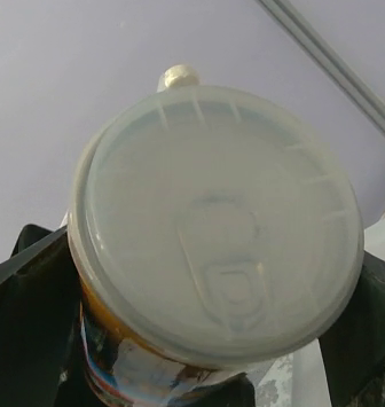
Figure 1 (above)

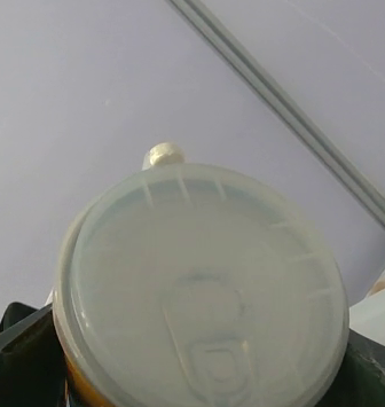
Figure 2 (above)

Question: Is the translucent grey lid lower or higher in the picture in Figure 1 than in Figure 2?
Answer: higher

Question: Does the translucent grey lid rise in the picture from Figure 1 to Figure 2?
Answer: no

